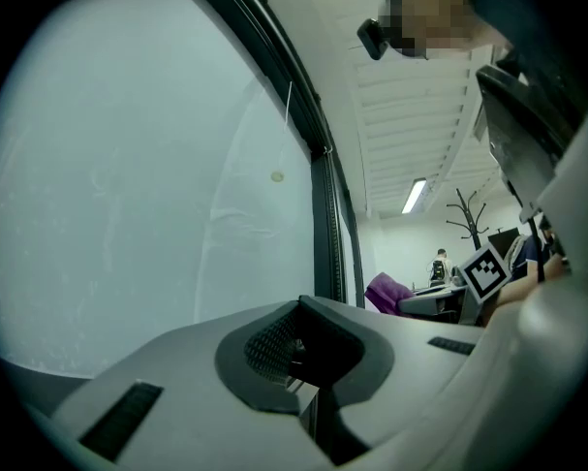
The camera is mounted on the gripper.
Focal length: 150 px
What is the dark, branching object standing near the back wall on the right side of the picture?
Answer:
A coat rack
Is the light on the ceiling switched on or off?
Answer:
The ceiling light is switched on.
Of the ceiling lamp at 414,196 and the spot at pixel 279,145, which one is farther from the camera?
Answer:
The ceiling lamp at 414,196 is the more distant one.
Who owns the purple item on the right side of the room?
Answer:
Can't tell from the photo
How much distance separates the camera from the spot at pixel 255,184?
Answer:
Looks like 26.5cm.
